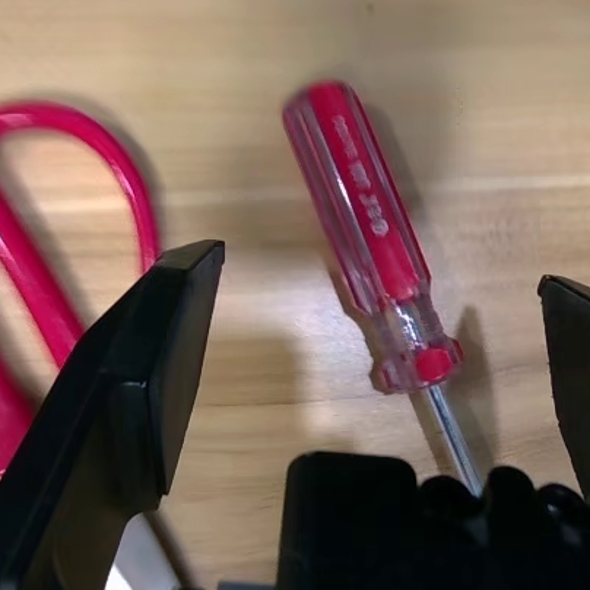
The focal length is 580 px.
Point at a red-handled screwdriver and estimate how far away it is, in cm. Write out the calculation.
Location: (362, 194)
Endpoints: (354, 303), (430, 273)
Size in the image = √((430 − 354)² + (303 − 273)²) = 82 px
Physical size ≈ 2.2 cm
Depth = focal length × physical size / size in the image = 580 × 2.2 / 82 = 15.6 cm
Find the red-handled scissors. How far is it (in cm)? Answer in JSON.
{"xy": [10, 238], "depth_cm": 15.3}
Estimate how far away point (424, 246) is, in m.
0.164
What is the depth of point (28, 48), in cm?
17.5
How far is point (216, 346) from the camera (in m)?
0.157
